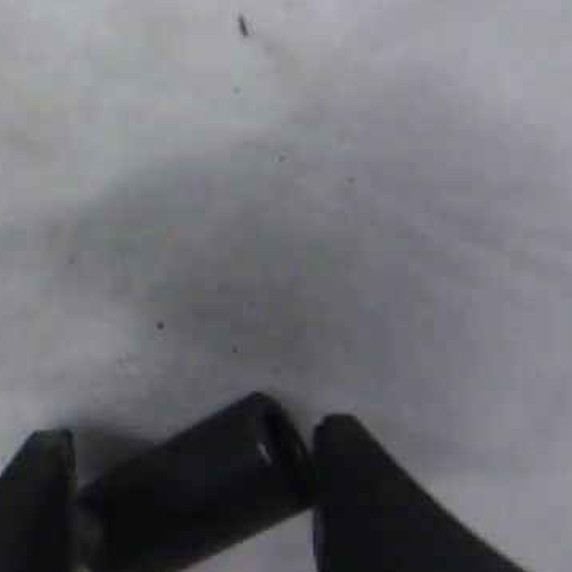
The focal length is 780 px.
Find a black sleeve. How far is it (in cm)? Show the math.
Location: (181, 514)
Opposite edges: (163, 442), (218, 552)
Apparent span = sqrt((218 - 163)^2 + (552 - 442)^2) = 123 px
Physical span ≈ 1.8 cm
Distance = focal length * physical span / apparent span = 780 * 1.8 / 123 = 11.4 cm
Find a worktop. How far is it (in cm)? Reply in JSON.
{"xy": [148, 86], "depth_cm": 9.8}
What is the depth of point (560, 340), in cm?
11.7
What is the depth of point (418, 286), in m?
0.113
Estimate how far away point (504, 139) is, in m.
0.104
